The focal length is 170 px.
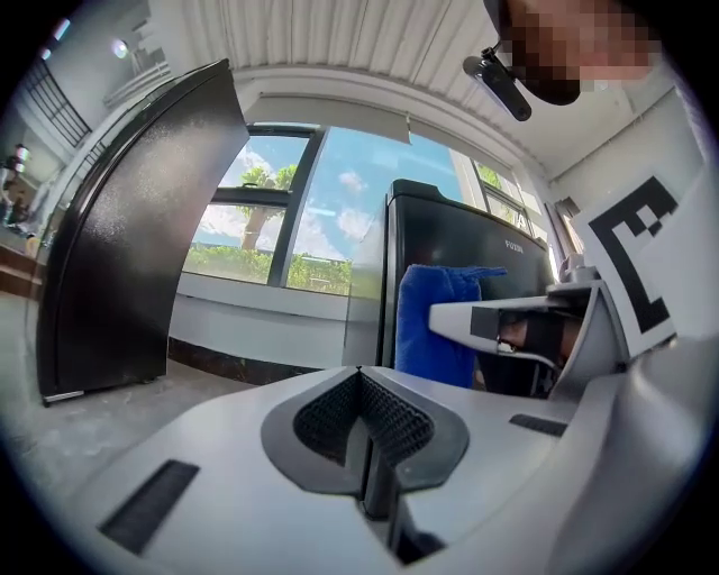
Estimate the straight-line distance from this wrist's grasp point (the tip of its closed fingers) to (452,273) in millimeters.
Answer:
106

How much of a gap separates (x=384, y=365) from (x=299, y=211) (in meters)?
1.092

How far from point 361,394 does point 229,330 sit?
0.711 metres

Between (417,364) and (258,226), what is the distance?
1.244 metres

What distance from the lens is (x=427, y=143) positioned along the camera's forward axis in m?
1.734

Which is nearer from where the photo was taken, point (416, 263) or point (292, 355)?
point (416, 263)

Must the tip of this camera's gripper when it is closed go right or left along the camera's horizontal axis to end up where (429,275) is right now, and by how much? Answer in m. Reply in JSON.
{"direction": "right", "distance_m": 0.058}

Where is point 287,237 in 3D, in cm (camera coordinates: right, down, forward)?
(-42.0, -28.0, 95.2)

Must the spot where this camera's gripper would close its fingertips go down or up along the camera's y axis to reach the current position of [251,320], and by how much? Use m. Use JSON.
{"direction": "down", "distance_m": 0.091}

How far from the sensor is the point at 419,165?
157.9 cm

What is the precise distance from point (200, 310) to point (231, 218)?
773mm

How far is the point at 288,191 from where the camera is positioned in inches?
41.15

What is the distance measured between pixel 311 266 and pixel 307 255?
83 mm

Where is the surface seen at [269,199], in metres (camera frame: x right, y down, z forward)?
(-0.616, -0.595, 1.035)

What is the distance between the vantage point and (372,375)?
3.78 inches

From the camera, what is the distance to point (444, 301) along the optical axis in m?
0.140

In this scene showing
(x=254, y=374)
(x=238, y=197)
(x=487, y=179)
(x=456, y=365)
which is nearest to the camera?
(x=456, y=365)

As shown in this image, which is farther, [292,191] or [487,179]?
[487,179]

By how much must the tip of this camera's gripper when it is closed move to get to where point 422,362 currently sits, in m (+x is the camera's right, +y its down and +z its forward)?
(0.050, 0.015, 0.026)

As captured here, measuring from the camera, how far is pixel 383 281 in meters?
0.211

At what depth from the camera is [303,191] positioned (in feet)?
3.428

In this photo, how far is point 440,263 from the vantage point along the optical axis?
191 mm

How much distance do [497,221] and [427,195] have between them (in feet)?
0.449

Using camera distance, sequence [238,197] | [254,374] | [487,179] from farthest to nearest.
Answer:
[487,179] → [238,197] → [254,374]

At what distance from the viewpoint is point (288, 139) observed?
3.987 feet

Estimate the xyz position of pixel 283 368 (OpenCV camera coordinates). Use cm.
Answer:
(-28.4, 32.7, 58.4)

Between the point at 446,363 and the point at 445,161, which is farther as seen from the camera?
the point at 445,161
